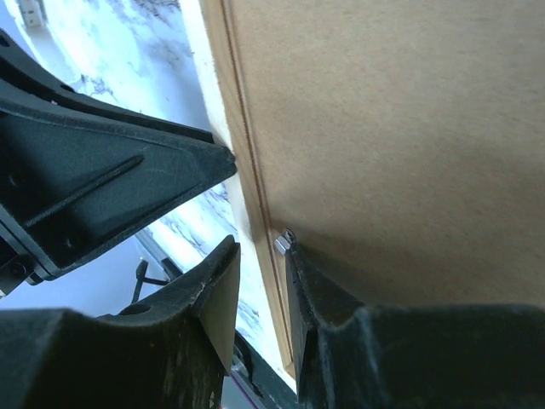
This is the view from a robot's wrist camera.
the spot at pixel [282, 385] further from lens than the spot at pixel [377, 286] yes
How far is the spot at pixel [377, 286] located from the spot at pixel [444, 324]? 9.3 centimetres
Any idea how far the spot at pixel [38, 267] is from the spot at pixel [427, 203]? 14.0 centimetres
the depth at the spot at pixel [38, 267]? 12.8 centimetres
